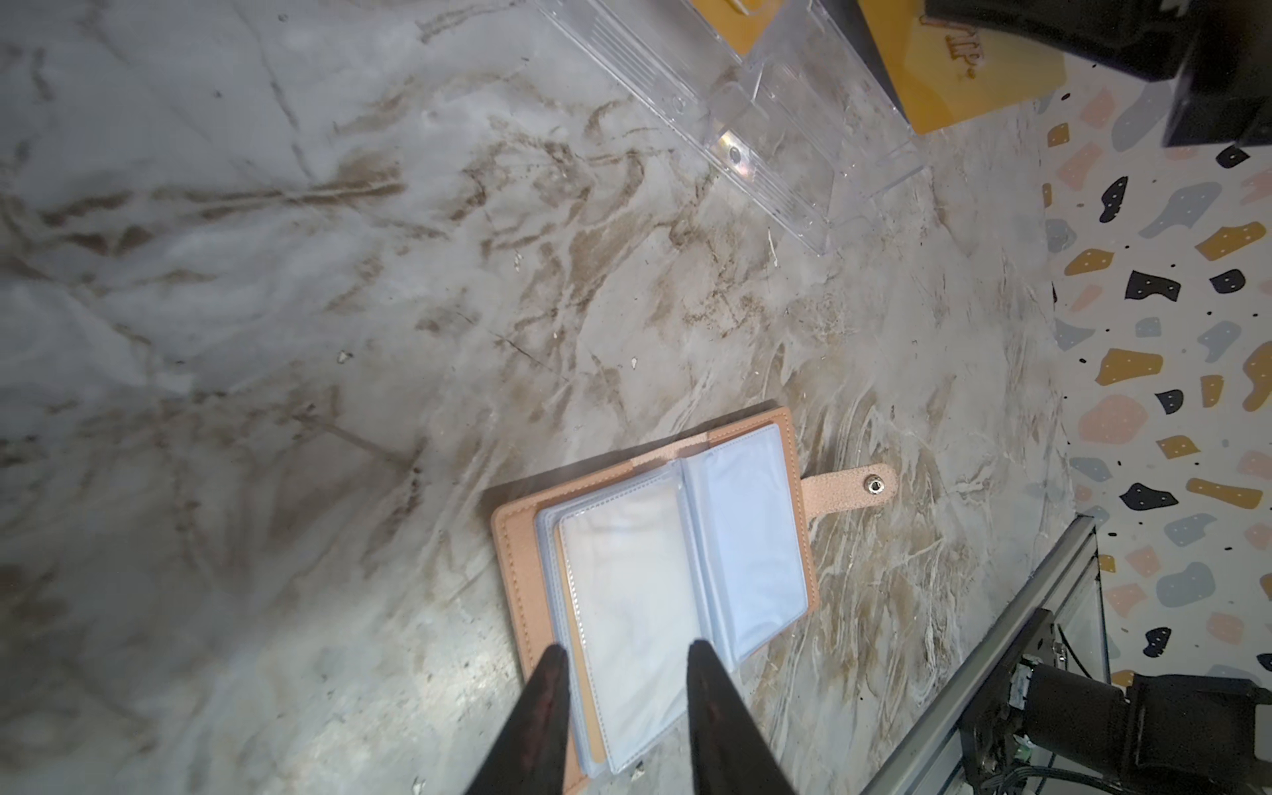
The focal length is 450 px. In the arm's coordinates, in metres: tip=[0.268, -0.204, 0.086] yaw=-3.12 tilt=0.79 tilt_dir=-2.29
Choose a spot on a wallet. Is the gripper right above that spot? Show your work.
Wallet: pixel (660, 553)
Where the gripper would land: (516, 588)
Error right in the image ≈ 0.057 m
Error up in the image ≈ 0.005 m
Image right, in the arm's axes = (cos(yaw), sin(yaw)) = (cos(-3.12), sin(-3.12)) = (-1.000, -0.022)
Image up, in the arm's axes = (-sin(yaw), cos(yaw)) = (0.022, -1.000)
Move = error right * image right + error up * image up = 0.057 * (-1.000, -0.022) + 0.005 * (0.022, -1.000) = (-0.057, -0.006) m
New position = tip + move = (0.268, -0.204) + (-0.057, -0.006) = (0.211, -0.210) m
Length of the move = sqrt((-0.057)^2 + (-0.006)^2) = 0.057 m
Lined up (within 0.02 m)? 0.057 >= 0.02, so no
